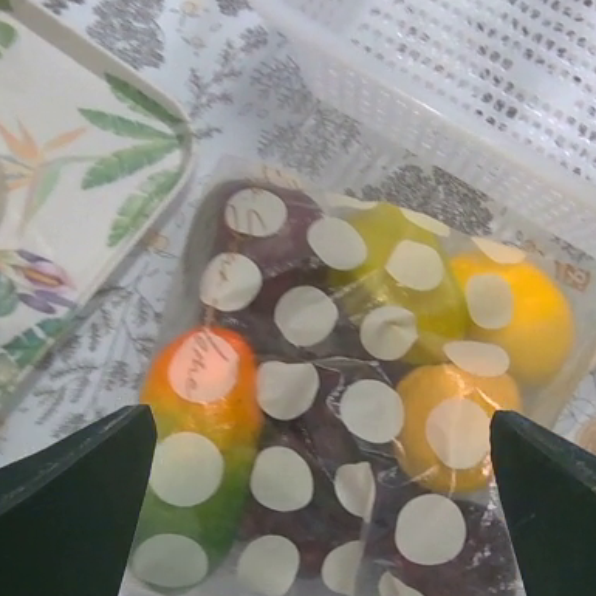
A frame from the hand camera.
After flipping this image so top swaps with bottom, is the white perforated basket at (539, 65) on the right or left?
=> Right
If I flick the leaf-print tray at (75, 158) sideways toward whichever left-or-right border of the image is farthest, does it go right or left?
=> Right
